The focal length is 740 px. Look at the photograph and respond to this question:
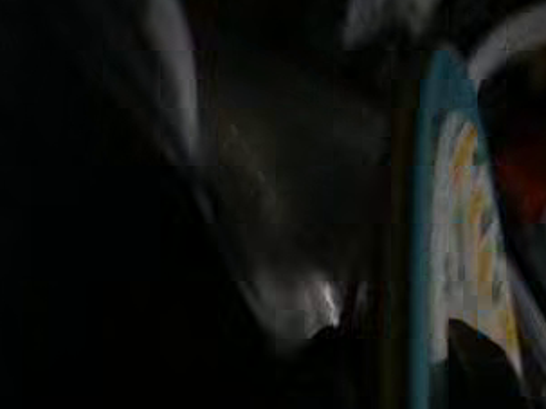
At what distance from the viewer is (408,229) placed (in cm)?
9.8

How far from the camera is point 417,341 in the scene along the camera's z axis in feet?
0.279

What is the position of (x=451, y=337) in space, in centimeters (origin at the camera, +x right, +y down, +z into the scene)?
(2.3, 1.7, 9.3)

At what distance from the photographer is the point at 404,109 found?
0.119 m

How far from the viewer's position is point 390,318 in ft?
0.286

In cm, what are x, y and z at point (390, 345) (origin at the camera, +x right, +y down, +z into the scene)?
(1.4, 1.6, 8.4)

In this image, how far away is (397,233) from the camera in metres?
0.098

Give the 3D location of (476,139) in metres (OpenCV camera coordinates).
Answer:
(0.050, -0.016, 0.176)

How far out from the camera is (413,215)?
100 mm

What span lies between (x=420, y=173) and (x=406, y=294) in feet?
0.076

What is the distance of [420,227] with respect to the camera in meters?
0.098

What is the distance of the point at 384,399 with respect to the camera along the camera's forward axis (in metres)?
0.080

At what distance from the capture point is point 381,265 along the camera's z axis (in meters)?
0.094
